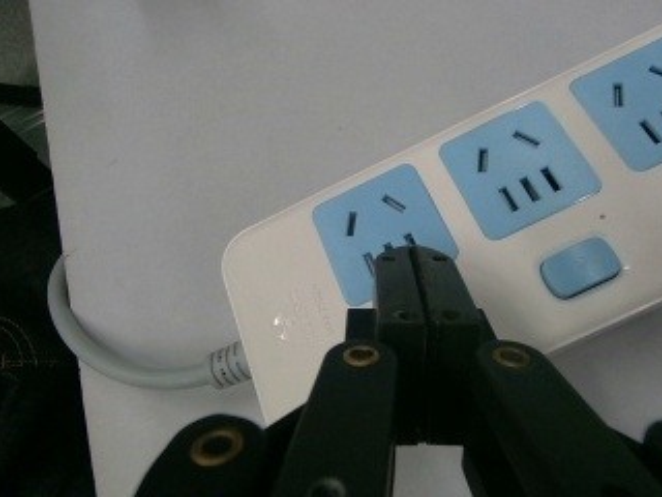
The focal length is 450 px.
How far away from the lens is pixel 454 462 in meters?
0.130

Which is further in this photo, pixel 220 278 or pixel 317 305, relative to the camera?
pixel 220 278

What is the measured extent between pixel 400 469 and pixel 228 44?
19.6 centimetres

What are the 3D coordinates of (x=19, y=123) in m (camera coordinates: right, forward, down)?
(-0.883, 1.339, -0.357)

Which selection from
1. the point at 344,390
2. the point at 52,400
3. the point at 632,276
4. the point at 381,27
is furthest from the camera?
the point at 52,400

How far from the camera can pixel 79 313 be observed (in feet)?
0.627

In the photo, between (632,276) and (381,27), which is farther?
(381,27)

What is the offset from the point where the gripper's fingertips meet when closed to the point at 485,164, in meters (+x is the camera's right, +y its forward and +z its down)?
(0.027, 0.015, -0.031)

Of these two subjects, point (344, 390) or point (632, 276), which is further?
point (632, 276)

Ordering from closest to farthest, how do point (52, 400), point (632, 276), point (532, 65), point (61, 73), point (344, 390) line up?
point (344, 390) < point (632, 276) < point (532, 65) < point (61, 73) < point (52, 400)

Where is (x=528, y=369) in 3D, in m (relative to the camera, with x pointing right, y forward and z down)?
(0.029, 0.064, 0.018)

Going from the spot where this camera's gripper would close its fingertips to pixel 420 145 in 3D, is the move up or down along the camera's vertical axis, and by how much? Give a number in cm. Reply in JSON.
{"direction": "up", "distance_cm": 3.8}

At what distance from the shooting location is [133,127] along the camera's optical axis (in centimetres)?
21.8

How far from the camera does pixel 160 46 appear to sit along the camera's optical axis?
0.759 feet

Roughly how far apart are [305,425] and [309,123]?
0.152 metres

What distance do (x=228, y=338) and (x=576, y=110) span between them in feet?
0.447

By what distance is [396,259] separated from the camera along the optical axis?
94mm

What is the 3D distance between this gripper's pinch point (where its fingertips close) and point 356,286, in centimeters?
1.9

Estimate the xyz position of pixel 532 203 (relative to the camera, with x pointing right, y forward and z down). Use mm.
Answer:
(55, 119, -12)

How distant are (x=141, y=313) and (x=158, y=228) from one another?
36 millimetres

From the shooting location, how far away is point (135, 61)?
233mm

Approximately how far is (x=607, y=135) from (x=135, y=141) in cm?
19.3

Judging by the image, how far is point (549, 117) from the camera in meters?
0.125

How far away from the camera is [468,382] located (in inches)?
2.88

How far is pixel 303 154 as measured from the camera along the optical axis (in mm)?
184

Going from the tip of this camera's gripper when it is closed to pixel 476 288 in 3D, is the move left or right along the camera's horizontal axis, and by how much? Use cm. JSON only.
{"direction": "right", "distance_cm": 2.2}

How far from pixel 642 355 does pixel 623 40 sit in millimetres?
114
